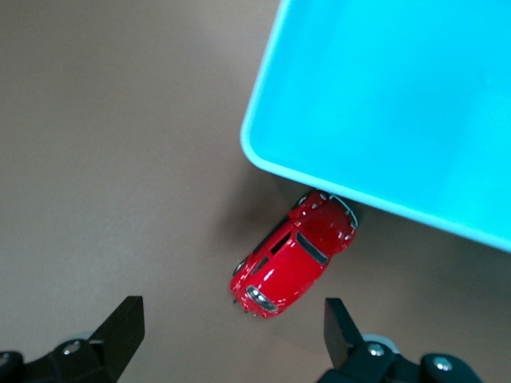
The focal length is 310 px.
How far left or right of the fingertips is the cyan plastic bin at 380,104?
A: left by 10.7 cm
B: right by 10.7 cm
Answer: B
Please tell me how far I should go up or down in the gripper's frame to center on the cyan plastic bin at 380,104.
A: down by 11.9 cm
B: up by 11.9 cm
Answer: B
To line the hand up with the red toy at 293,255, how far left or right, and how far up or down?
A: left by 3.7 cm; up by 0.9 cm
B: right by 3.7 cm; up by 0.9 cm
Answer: B
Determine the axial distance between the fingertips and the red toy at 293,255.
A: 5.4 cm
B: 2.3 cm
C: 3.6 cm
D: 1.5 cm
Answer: A
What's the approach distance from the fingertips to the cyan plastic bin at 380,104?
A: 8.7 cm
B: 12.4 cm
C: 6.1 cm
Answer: A
